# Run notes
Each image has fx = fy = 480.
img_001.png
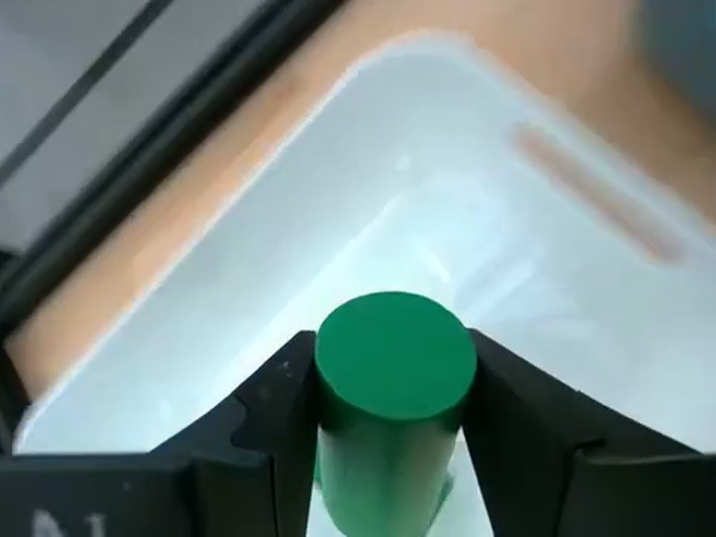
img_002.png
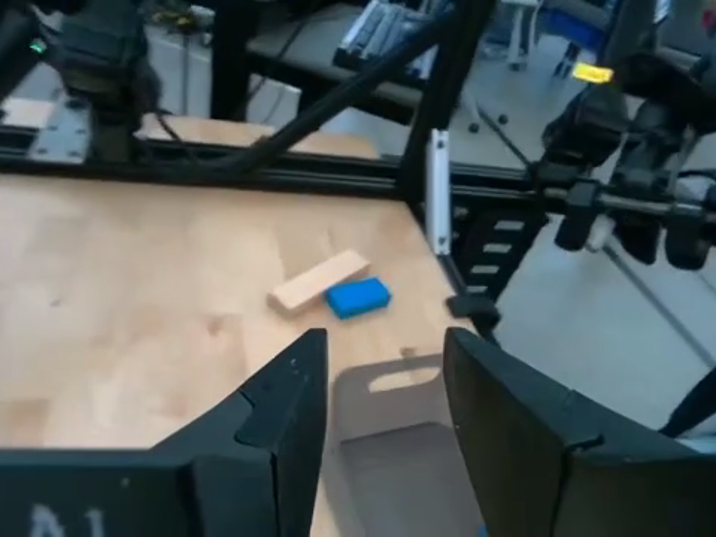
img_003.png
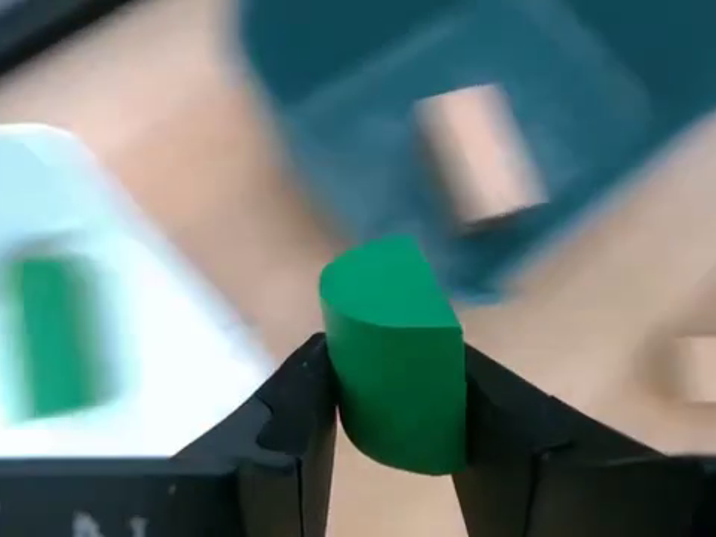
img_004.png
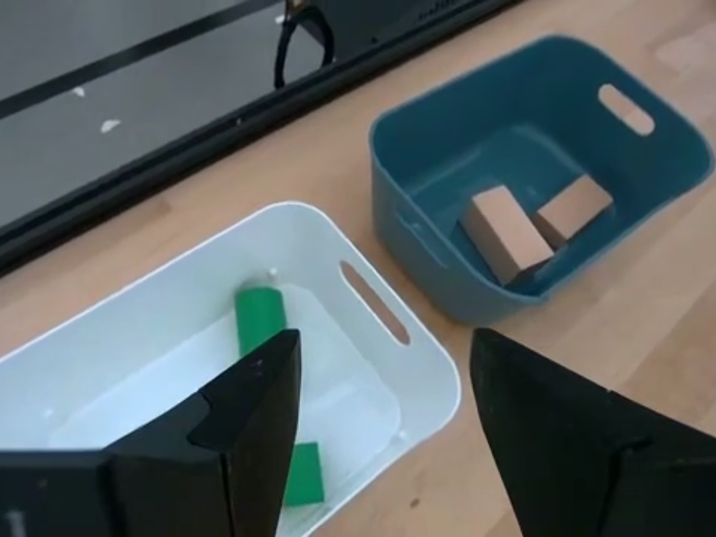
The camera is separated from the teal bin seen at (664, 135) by 33.9 centimeters.
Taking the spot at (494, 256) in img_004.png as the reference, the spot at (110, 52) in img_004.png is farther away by 128.3 centimeters.
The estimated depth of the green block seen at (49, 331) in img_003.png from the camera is 18.6 centimeters.
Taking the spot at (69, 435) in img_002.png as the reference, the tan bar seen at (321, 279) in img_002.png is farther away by 16.1 centimeters.
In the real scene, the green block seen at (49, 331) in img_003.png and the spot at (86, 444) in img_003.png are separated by 5.0 centimeters, point to point.
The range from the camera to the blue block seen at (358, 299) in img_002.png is 46.7 centimeters.
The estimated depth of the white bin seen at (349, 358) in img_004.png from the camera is 30.5 centimeters.
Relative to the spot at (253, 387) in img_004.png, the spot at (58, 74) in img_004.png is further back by 147.2 centimeters.
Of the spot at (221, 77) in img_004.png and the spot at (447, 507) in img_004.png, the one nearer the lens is the spot at (447, 507) in img_004.png.
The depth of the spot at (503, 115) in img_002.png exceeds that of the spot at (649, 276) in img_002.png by 118.5 centimeters.
